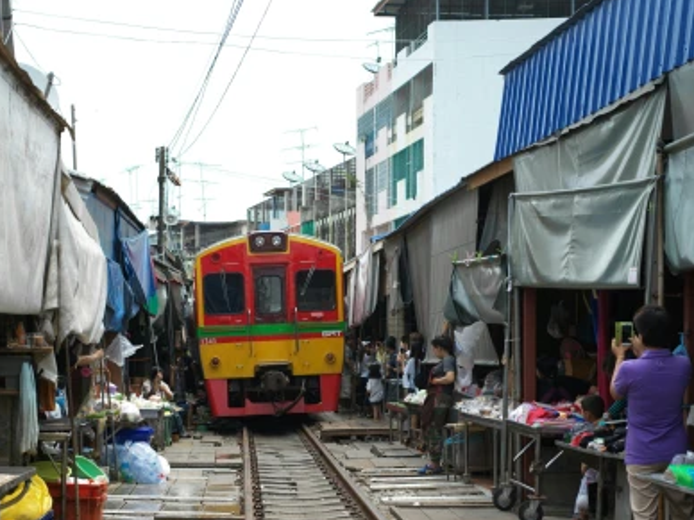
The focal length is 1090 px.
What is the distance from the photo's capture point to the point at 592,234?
29.8 ft

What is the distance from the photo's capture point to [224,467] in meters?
14.9

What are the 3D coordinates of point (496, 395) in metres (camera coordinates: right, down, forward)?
(1.78, 1.62, 12.99)

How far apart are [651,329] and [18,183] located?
4.16 meters

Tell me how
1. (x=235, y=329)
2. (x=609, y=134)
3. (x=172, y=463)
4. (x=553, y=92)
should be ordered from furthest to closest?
(x=235, y=329) > (x=172, y=463) > (x=553, y=92) > (x=609, y=134)

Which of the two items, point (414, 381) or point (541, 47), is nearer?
point (541, 47)

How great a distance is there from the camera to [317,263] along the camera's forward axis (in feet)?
62.1

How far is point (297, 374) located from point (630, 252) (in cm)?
1089

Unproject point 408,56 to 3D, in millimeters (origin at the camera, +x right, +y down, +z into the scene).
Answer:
(2139, -7108, 39133)

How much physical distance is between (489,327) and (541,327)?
1896 mm

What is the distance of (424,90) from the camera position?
126 ft

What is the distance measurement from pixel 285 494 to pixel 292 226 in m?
50.6

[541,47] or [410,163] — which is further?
[410,163]

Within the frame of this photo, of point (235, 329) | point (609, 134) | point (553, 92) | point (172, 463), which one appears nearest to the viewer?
point (609, 134)

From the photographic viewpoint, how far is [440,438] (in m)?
14.5

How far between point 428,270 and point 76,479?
28.8 ft

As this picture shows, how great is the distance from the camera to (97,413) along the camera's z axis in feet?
38.3

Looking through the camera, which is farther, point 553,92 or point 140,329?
point 140,329

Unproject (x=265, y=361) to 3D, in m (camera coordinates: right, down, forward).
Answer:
(-1.39, 1.74, 18.48)

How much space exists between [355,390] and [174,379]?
14.3 feet

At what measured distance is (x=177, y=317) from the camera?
80.4 feet

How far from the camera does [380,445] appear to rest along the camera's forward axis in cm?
1779

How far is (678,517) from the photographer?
7074 millimetres
